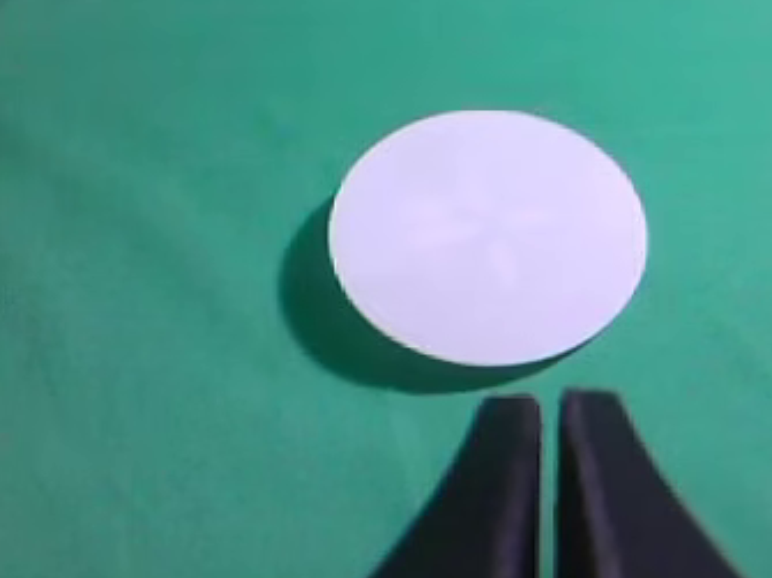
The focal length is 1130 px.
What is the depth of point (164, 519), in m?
0.364
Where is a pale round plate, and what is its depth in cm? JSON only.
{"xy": [487, 238], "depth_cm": 42.2}
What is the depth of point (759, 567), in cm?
34.0
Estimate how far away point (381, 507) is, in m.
0.362
